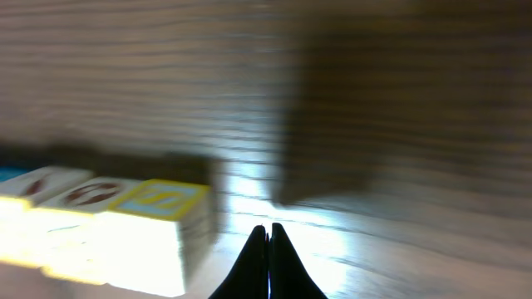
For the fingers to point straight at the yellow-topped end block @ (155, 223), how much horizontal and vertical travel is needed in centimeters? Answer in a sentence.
Move 3.3 cm to the left and 1.6 cm up.
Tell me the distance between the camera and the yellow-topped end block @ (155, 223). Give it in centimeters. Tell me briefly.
8.3 cm.
